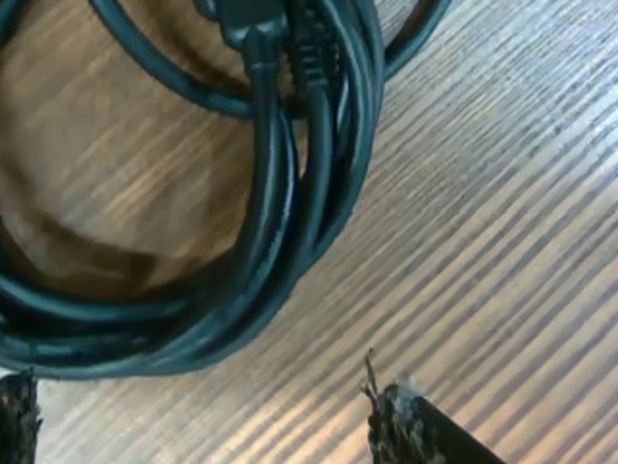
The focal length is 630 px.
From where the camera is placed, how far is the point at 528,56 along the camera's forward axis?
17.7cm

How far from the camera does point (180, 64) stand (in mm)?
148

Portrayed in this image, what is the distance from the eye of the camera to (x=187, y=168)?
0.15m

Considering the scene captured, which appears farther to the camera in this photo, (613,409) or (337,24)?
(613,409)

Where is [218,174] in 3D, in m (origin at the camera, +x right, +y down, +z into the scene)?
(-0.023, -0.015, 0.155)

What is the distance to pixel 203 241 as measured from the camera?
0.16 m

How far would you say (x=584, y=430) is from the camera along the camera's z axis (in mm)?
199

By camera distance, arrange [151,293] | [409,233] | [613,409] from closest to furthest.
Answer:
1. [151,293]
2. [409,233]
3. [613,409]

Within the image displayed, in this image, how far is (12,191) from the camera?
140 mm

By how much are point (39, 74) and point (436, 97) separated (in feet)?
0.33

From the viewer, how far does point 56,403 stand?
15.0 centimetres

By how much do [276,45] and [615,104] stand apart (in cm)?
10.9

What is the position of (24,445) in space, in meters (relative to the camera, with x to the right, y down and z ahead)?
(-0.041, 0.031, 0.086)

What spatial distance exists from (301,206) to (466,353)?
7.3 centimetres

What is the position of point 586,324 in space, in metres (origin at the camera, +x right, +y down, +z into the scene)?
(0.078, 0.026, 0.194)

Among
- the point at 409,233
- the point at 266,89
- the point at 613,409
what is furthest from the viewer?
the point at 613,409

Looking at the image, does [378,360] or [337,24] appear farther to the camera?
[378,360]

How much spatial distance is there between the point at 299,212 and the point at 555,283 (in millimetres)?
87

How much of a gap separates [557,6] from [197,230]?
0.12 meters

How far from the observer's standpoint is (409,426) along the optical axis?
0.09 m

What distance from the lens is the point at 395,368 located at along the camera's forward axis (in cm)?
17.8

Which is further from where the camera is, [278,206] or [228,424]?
[228,424]

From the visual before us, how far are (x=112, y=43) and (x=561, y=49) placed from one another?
122 mm
